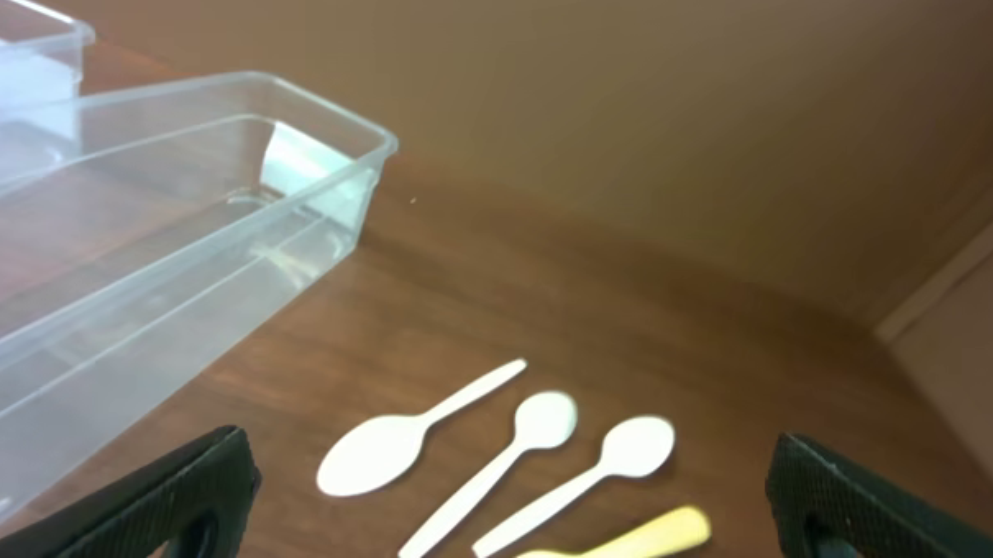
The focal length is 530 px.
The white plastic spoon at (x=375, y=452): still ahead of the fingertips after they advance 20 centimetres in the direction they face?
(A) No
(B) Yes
A
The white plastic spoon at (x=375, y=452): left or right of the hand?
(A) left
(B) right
A
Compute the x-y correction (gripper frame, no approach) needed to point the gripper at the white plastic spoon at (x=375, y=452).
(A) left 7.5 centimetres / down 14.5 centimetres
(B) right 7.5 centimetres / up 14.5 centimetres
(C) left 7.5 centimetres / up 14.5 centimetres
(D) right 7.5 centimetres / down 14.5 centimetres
A
